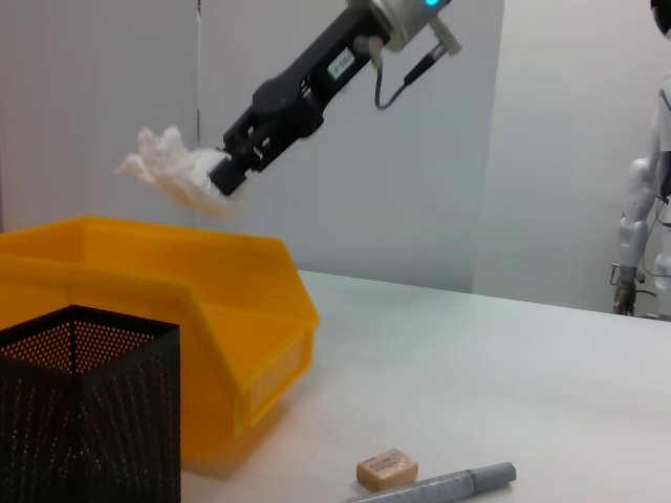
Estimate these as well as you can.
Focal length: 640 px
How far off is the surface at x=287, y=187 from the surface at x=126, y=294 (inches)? About 20.3 inches.
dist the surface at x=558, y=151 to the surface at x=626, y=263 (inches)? About 21.0 inches.
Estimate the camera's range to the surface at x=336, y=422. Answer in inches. About 18.1 inches.
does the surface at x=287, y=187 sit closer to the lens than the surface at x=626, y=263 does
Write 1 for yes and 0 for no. 1
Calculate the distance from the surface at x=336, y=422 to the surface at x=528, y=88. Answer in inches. About 89.1 inches.
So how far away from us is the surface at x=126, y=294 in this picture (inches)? About 14.9 inches.
